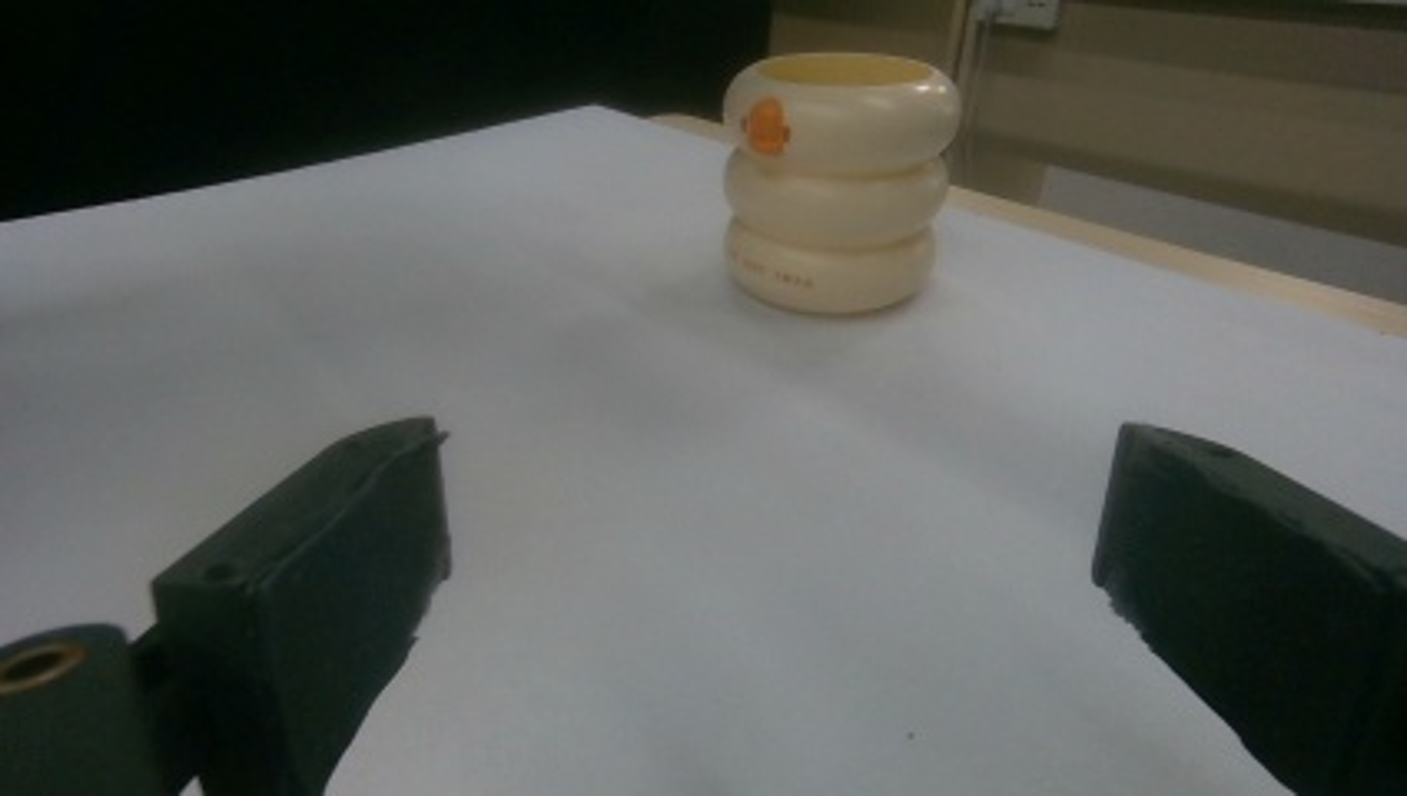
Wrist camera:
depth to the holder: 289 mm
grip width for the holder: 97 mm
